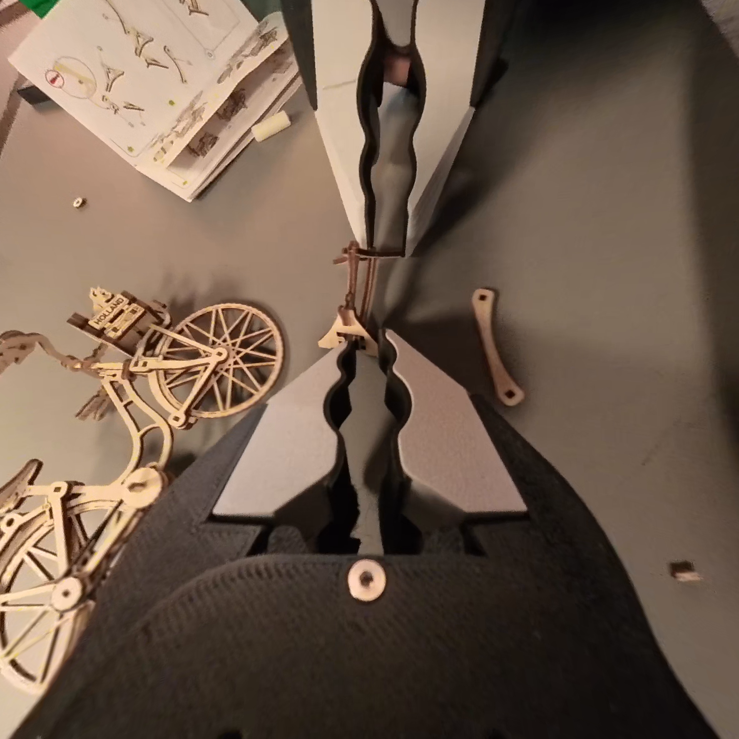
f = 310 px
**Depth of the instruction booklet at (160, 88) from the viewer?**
25.0 centimeters

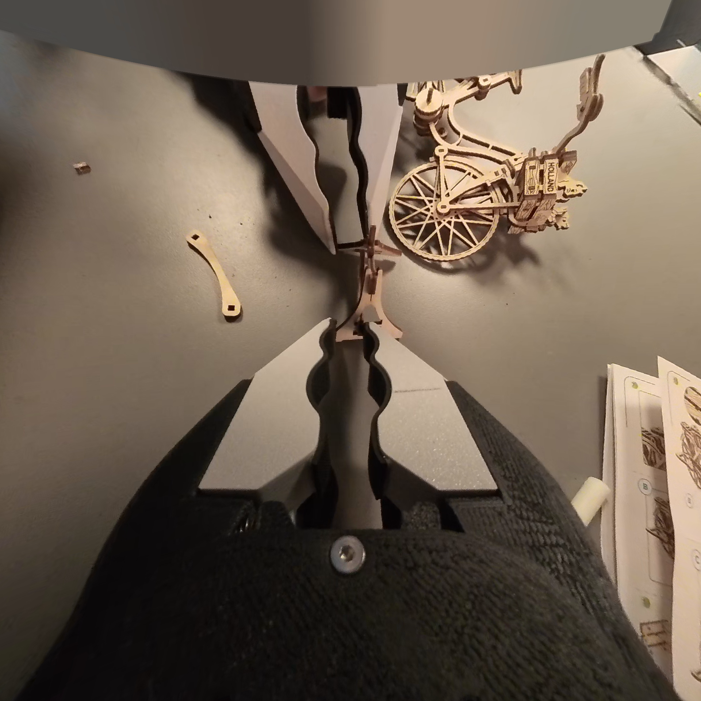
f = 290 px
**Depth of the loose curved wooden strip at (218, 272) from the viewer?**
15.6 centimeters

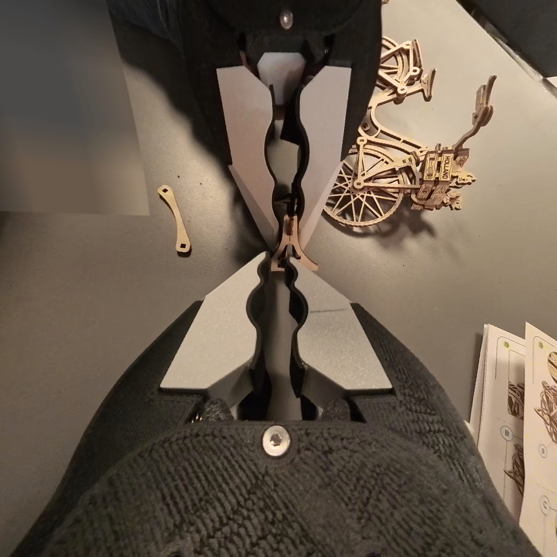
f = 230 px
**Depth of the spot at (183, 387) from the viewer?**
6.5 centimeters

